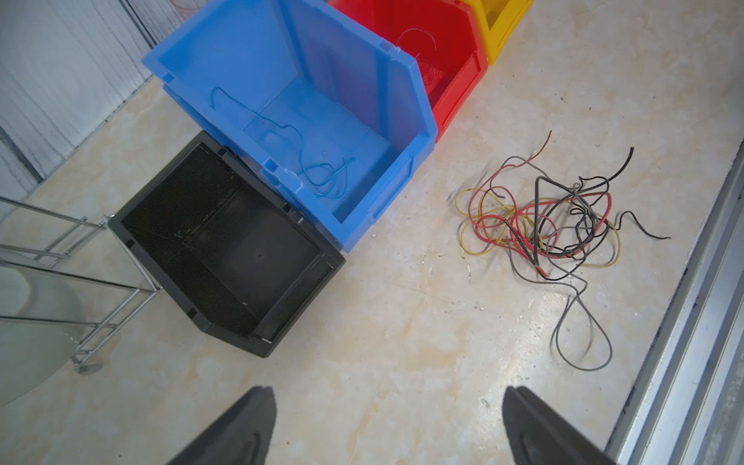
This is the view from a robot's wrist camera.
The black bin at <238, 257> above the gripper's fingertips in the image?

yes

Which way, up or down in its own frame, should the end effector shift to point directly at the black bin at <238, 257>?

down

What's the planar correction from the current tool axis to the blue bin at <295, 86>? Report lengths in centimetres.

12 cm left; 11 cm up

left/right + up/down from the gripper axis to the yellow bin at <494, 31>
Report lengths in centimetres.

14 cm right; 16 cm up

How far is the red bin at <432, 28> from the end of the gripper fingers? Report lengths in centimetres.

37 cm

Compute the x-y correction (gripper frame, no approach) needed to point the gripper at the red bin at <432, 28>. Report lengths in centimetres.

6 cm right; 16 cm up

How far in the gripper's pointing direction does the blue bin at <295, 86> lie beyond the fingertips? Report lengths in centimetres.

34 cm

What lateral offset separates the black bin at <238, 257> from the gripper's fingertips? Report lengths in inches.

6 in left

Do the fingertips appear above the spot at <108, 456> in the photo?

yes

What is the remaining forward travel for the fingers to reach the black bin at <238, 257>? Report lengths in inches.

8 in

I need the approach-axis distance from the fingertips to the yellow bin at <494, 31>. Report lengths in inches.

13 in

